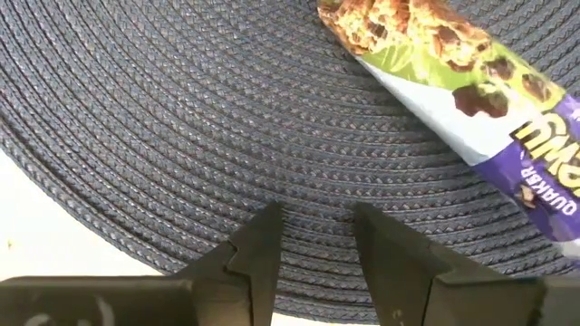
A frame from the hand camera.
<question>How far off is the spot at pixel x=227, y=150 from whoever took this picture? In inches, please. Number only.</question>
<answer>3.9</answer>
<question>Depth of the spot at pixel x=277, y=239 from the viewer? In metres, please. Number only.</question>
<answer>0.089</answer>
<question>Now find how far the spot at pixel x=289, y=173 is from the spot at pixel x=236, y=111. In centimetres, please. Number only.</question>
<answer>2.7</answer>
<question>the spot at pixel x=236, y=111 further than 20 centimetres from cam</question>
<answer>no</answer>
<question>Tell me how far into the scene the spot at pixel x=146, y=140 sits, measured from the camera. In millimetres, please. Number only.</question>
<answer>100</answer>
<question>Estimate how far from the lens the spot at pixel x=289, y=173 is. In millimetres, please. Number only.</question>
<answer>101</answer>
